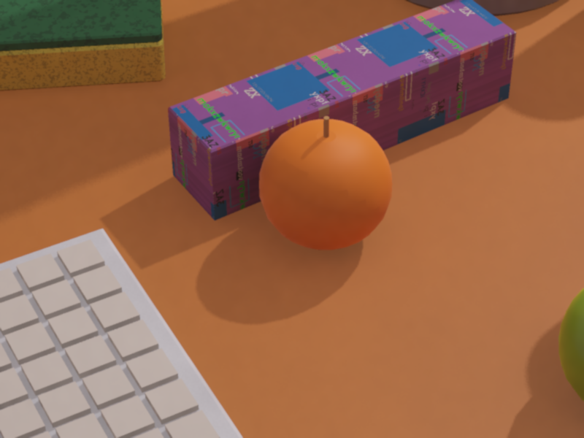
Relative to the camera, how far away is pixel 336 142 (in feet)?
2.042

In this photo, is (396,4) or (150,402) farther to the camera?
(396,4)

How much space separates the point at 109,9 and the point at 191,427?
280 mm

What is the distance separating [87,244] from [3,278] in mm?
40

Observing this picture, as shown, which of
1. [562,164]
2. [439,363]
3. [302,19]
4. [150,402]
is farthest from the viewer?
[302,19]

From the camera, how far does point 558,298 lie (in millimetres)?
628

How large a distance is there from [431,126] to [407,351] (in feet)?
0.503

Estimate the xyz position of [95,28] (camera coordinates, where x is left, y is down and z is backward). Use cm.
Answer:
(10.2, -9.9, -73.4)

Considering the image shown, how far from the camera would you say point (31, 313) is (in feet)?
1.962

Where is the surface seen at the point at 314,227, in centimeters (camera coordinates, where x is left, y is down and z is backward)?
(-1.0, 0.4, -62.1)

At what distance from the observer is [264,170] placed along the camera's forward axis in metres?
0.633

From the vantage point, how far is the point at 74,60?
2.414 feet

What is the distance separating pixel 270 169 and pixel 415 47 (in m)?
0.119

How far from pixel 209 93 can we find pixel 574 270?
0.618 ft

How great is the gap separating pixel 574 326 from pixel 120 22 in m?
0.306

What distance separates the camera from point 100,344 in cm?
58.5

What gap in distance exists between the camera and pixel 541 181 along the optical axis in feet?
2.258

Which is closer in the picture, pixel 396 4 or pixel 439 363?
pixel 439 363

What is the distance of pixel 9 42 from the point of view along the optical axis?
725mm

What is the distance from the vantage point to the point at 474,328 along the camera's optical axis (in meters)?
0.614

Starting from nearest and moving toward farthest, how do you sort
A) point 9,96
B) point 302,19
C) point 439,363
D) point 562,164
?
point 439,363 < point 562,164 < point 9,96 < point 302,19

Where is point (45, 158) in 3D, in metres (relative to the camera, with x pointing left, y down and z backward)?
(0.122, -0.030, -0.703)

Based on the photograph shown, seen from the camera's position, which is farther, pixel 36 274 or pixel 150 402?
pixel 36 274
